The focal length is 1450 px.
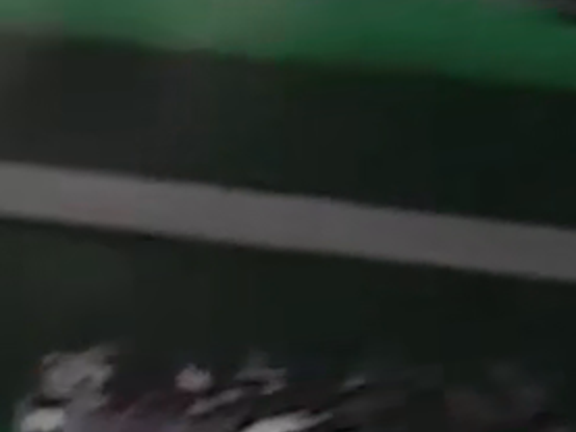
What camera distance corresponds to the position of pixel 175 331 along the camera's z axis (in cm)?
102.0

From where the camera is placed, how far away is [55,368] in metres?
0.650

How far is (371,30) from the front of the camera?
119.1cm

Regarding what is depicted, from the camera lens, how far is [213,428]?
64.0 cm

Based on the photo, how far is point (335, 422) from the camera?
0.647m

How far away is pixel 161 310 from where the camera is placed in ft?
3.330
